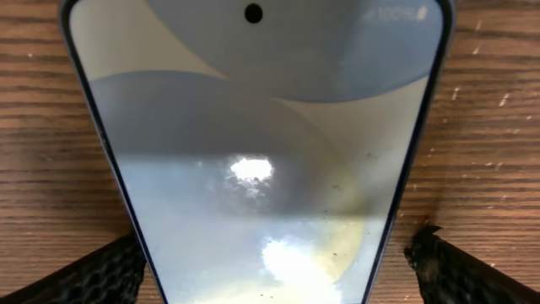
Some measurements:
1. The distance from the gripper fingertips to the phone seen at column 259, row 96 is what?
approx. 57 mm
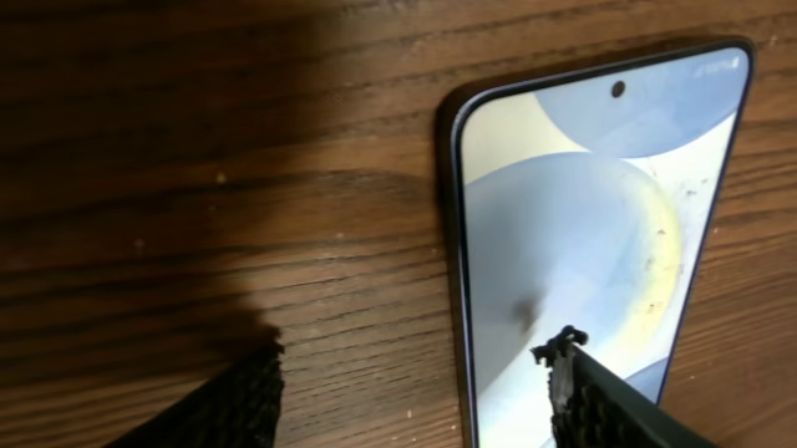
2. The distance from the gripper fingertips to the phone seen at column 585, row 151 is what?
approx. 66 mm
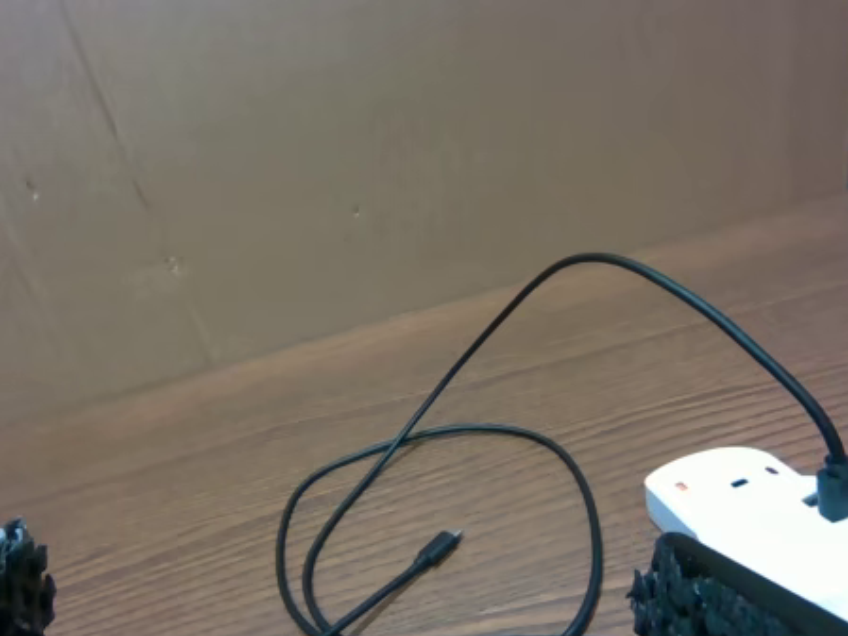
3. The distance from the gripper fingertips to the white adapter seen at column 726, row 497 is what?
approx. 261 mm
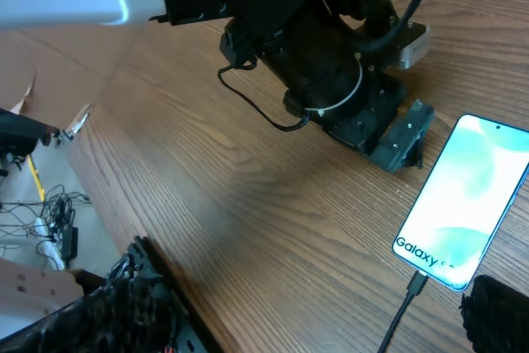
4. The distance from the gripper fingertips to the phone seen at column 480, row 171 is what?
approx. 265 mm
